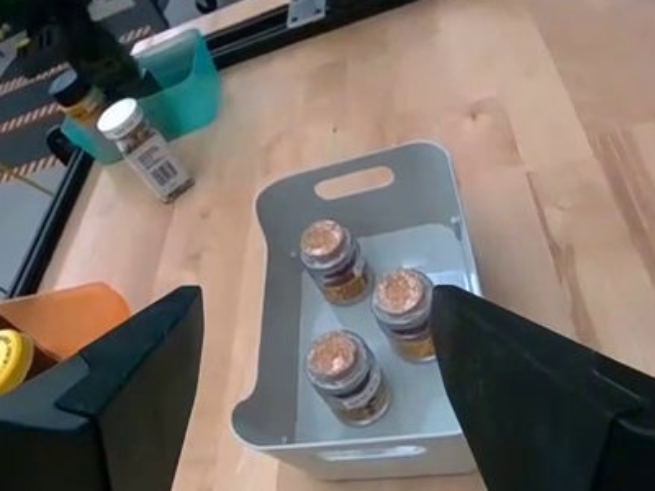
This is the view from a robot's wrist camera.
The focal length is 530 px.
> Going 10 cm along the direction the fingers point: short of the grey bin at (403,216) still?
Yes
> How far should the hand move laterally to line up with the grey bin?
Right 9.2 cm
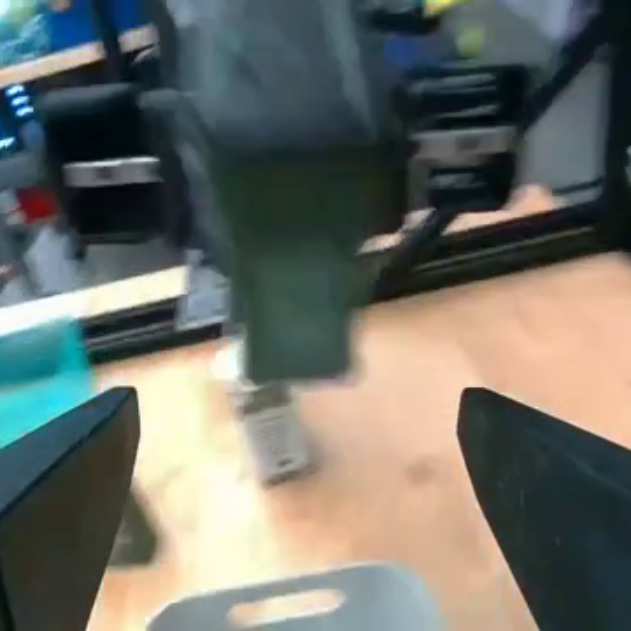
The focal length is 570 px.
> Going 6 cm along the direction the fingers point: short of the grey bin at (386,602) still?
Yes
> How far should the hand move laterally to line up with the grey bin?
Right 5.7 cm
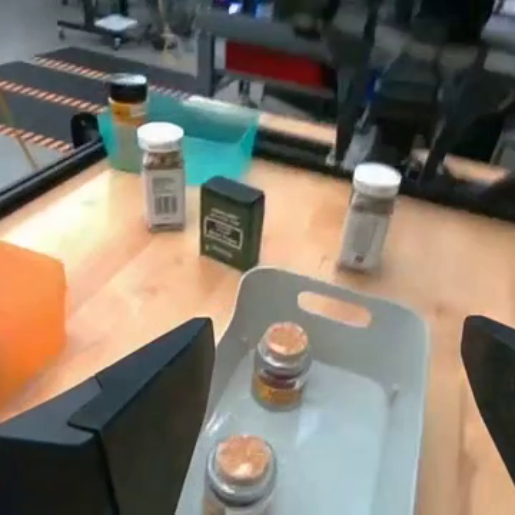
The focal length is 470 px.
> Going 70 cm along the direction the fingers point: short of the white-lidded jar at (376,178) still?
No
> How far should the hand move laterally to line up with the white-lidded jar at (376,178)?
Right 7.1 cm
